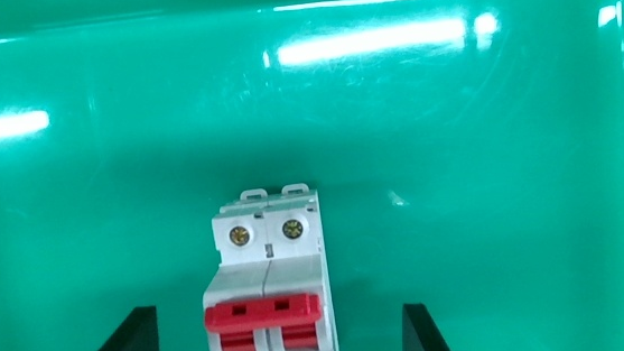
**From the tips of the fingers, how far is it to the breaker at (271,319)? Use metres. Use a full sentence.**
The distance separating the breaker at (271,319) from the fingertips is 0.040 meters.

